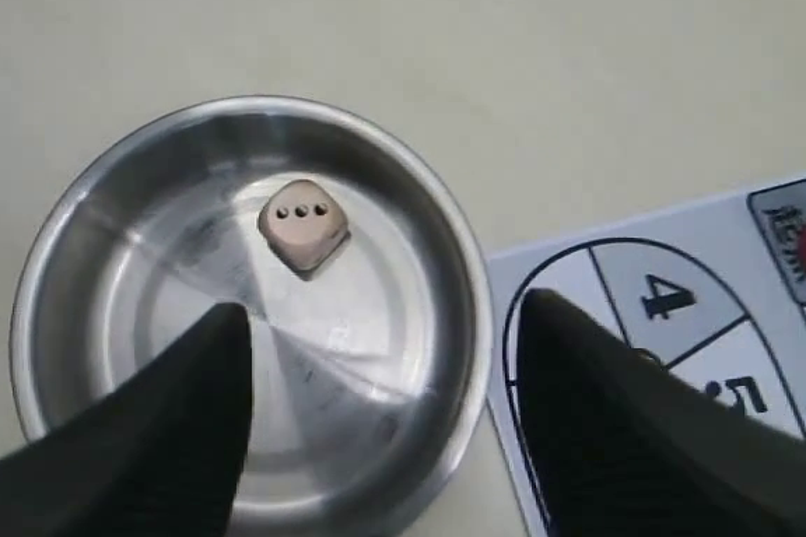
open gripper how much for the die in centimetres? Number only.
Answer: 3.7
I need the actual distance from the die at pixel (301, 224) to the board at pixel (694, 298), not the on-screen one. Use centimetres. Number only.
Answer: 17.5
